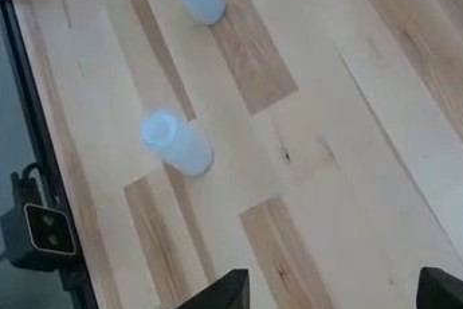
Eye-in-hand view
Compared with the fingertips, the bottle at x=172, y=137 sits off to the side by 9.9cm to the left.
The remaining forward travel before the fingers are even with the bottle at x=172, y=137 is 21.8cm.
